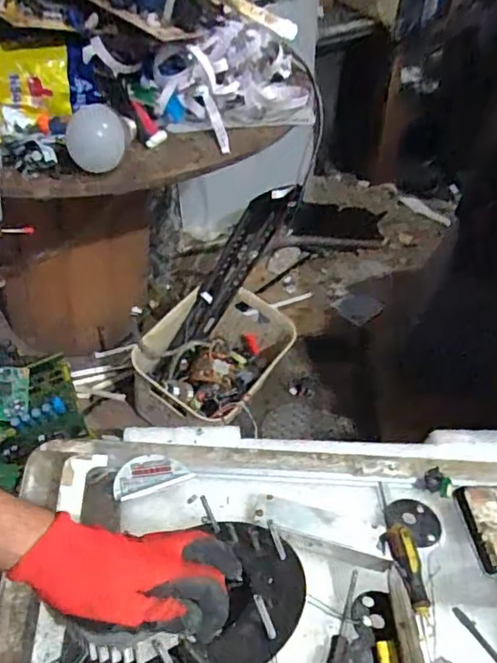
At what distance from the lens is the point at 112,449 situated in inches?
22.86

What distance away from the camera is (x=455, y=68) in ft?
5.783

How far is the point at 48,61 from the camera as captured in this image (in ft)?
2.245

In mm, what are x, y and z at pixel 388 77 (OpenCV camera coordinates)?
(349, -647, 1751)

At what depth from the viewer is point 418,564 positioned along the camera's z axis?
516 mm

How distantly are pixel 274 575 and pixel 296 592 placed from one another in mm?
23

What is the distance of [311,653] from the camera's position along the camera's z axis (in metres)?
0.450

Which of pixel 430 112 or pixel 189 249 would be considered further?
pixel 430 112

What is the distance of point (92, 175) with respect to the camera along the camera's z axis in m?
0.639

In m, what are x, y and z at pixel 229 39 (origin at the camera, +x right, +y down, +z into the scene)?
(-0.034, -0.326, 0.737)

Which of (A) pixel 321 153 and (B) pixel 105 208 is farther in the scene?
(A) pixel 321 153

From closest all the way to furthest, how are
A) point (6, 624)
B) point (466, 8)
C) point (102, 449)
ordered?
point (6, 624)
point (102, 449)
point (466, 8)

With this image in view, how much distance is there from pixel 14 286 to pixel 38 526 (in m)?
0.805

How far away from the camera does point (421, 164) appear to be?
6.520 ft

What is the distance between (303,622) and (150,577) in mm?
197

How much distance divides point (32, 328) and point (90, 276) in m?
0.181

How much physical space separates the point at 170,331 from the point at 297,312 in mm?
382

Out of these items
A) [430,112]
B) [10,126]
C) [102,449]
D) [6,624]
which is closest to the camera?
[6,624]

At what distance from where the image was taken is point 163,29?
68.6 centimetres

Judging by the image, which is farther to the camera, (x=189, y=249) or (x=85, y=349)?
(x=189, y=249)

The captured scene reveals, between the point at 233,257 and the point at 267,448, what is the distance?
0.529 metres

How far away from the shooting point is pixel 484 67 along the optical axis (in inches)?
69.83

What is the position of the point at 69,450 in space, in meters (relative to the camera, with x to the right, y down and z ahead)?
(-0.198, 0.132, 0.565)
